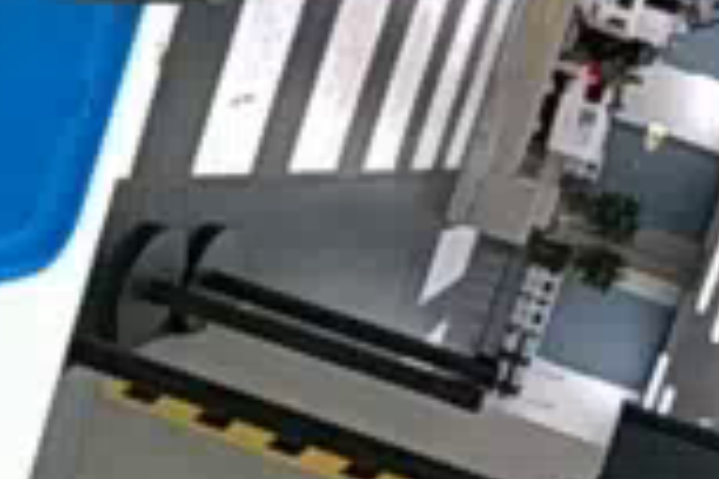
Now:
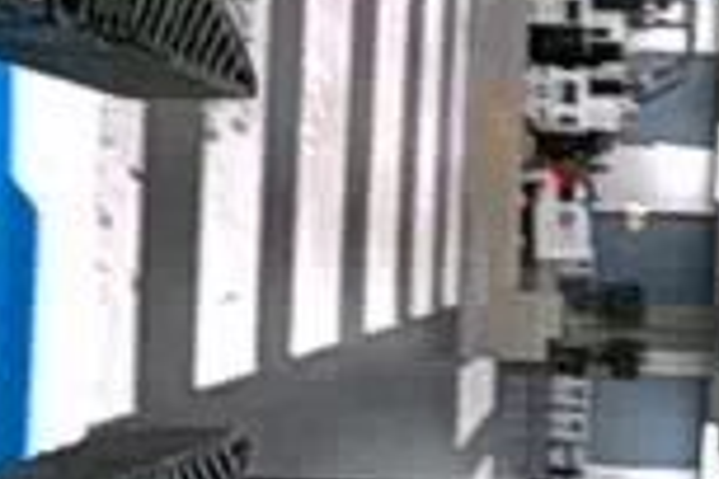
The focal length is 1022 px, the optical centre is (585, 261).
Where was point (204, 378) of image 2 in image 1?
[200, 166]
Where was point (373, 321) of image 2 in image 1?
[373, 162]
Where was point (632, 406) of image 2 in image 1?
[595, 315]
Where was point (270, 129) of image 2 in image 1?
out of view
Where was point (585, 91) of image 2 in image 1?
out of view
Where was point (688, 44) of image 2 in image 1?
out of view
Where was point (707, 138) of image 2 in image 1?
out of view
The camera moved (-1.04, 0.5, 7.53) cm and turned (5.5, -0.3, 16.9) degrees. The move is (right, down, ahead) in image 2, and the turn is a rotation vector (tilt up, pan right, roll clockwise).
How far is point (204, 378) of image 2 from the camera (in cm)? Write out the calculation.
Same point in image 1: (200, 166)
Lens distortion: small
Corrected for the turn = (200, 166) rotated by (-5.5, 0.3, -16.9) degrees = (209, 378)
Disparity in x = 209 - 204 = 5 px, too small to triangulate
Depth by eye ≈ 240.8 cm
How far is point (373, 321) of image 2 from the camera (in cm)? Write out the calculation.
Same point in image 1: (373, 162)
Lens distortion: small
Corrected for the turn = (373, 162) rotated by (-5.5, 0.3, -16.9) degrees = (374, 324)
Disparity in y = 324 - 321 = 3 px, too small to triangulate
Depth by eye ≈ 402.2 cm
